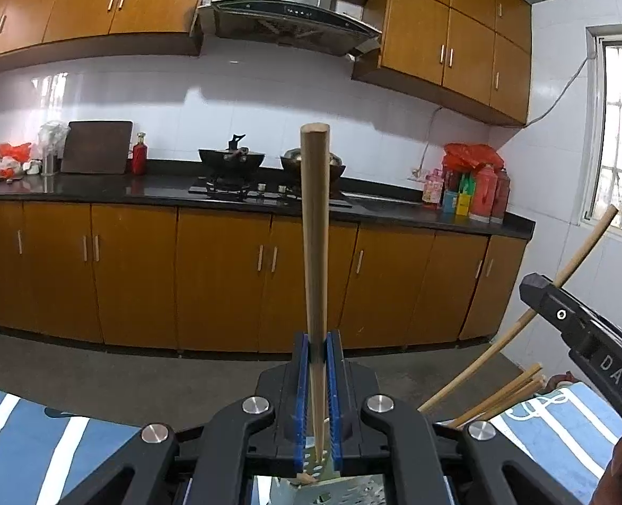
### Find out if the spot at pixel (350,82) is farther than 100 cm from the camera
Yes

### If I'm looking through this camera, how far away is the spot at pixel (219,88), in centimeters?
Approx. 156.9 cm

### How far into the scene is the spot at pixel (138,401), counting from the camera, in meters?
Approx. 1.082 m

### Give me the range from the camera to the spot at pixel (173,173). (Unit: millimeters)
Approx. 1621 mm

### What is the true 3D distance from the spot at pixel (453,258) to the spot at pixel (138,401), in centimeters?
Approx. 161.5 cm

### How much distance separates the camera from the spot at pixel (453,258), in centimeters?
Approx. 158.2 cm

